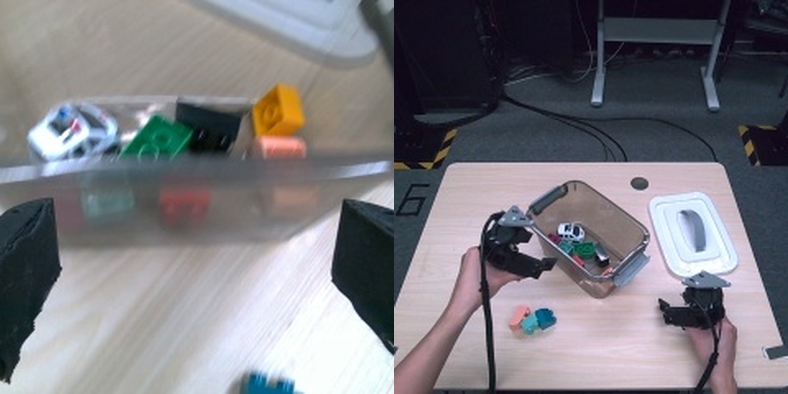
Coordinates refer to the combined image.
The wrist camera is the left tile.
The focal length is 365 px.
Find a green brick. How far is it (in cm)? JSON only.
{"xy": [164, 139], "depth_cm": 25.7}
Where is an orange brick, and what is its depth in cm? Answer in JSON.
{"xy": [277, 107], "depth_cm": 26.9}
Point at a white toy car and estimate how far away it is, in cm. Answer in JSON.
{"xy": [69, 131], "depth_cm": 23.8}
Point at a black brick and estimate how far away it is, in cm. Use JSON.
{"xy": [213, 125], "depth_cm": 25.5}
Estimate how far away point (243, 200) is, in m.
0.184
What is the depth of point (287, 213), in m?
0.206
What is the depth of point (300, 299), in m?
0.239
